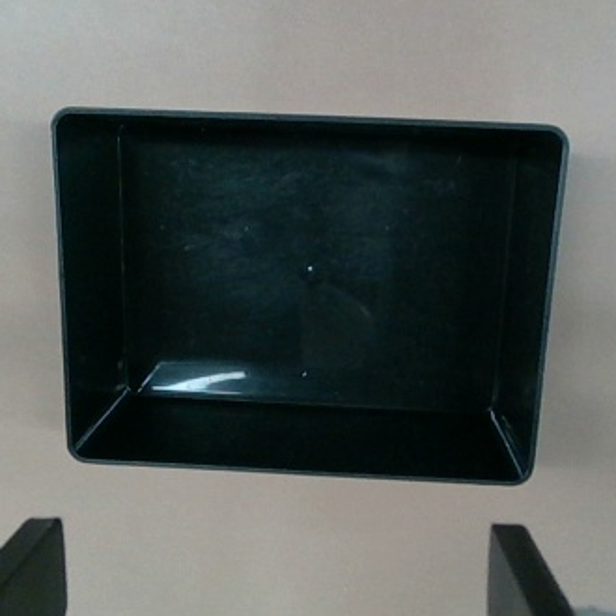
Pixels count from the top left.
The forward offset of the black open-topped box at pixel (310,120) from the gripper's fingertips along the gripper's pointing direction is 12.9 inches.
